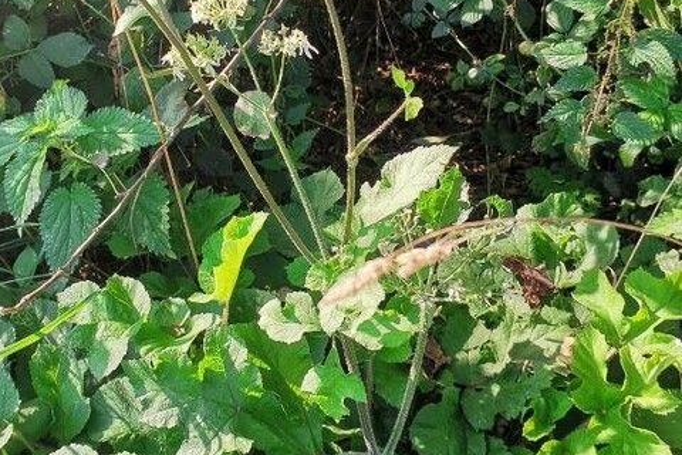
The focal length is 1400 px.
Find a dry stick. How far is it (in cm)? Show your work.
Pixel: (135, 184)
Edges: (13, 314), (280, 4)
Apparent span = sqrt((280 - 13)^2 + (314 - 4)^2) = 409 px
Real span: about 42.4 cm
Depth = focal length * real span / apparent span = 1400 * 42.4 / 409 = 145.1 cm
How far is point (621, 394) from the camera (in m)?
1.304
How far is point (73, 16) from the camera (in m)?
1.730
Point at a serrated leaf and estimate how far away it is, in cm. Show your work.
Pixel: (402, 182)
Edges: (358, 215), (449, 145)
Apparent span = sqrt((449 - 358)^2 + (215 - 145)^2) = 115 px
Real span: about 10.9 cm
Depth = focal length * real span / apparent span = 1400 * 10.9 / 115 = 132.7 cm
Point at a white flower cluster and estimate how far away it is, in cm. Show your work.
Pixel: (198, 54)
Edges: (162, 63), (226, 49)
Apparent span = sqrt((226 - 162)^2 + (63 - 49)^2) = 66 px
Real span: about 6.2 cm
Depth = focal length * real span / apparent span = 1400 * 6.2 / 66 = 131.5 cm
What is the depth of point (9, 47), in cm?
162.2
